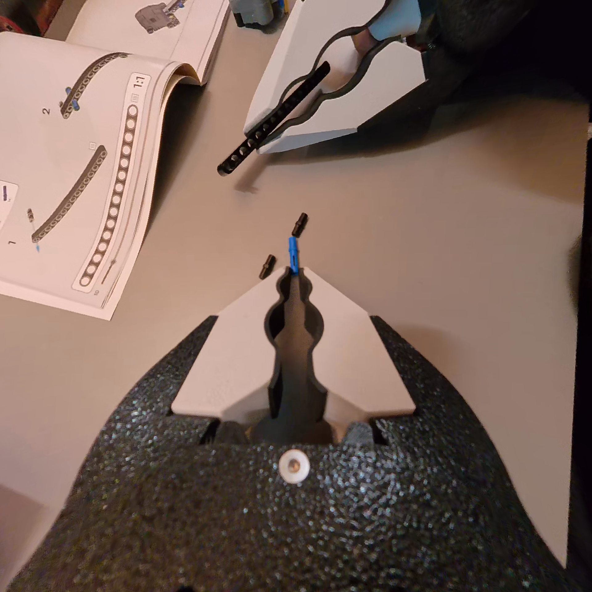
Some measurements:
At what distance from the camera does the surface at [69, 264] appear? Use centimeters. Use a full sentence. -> The camera sees the surface at [69, 264] at a depth of 15.9 centimeters.
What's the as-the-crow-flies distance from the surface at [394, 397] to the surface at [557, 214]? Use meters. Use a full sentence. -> A straight line from the surface at [394, 397] to the surface at [557, 214] would be 0.183 meters long.
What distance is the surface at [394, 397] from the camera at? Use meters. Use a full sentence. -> The range from the camera to the surface at [394, 397] is 0.068 meters.
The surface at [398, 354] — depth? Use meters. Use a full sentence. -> The estimated depth of the surface at [398, 354] from the camera is 0.080 meters.
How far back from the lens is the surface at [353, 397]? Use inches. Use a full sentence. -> The surface at [353, 397] sits 2.6 inches from the camera.
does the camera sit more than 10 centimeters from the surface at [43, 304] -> yes
